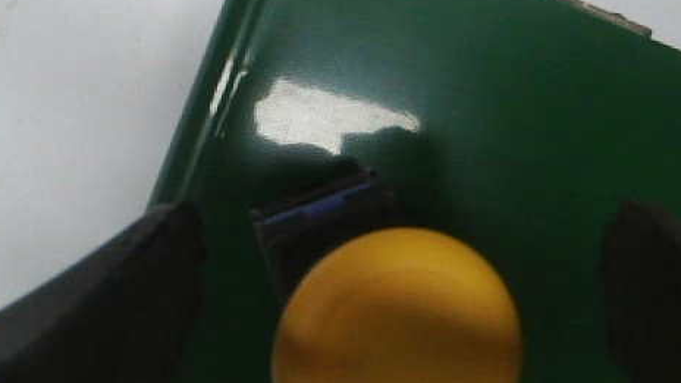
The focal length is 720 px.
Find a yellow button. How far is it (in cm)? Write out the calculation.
Position in the image: (397, 357)
Opposite edges: (275, 349), (521, 349)
Size in pixels = 521 - 275 = 246 px
Physical size ≈ 4.1 cm
Depth = focal length × physical size / size in pixels = 720 × 4.1 / 246 = 12.0 cm
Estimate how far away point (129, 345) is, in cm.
9.5
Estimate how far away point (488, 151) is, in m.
0.191
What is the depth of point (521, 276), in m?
0.193
